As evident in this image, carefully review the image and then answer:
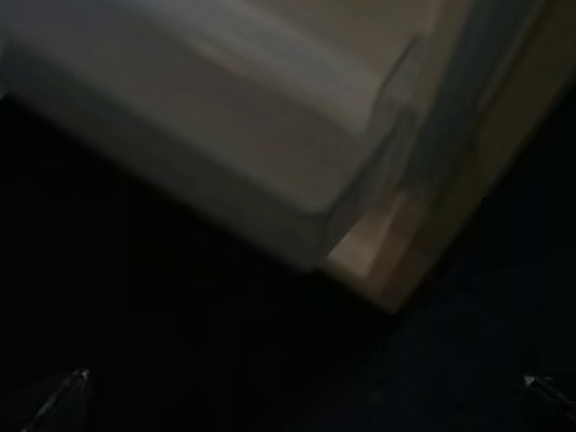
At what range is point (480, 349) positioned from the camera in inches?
26.96

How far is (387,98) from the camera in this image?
415mm

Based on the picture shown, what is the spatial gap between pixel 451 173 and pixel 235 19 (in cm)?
16.2

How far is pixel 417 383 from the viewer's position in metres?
0.673

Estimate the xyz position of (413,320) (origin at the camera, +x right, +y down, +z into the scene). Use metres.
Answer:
(0.117, 0.098, 0.693)

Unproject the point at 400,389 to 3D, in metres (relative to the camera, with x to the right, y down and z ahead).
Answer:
(0.103, 0.159, 0.671)

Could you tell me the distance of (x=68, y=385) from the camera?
96mm

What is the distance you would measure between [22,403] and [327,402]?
60.1 centimetres

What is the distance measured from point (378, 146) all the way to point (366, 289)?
28.8 centimetres

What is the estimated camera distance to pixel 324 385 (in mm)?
673

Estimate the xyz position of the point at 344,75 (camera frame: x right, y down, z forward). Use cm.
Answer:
(3.2, -8.0, 43.6)

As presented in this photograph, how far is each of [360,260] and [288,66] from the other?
0.818 ft

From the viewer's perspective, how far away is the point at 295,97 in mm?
429

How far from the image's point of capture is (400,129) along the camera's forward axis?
1.326 ft

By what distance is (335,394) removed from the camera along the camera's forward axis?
0.670 metres

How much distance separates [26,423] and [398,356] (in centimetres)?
62.0

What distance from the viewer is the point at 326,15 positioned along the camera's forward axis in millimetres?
427
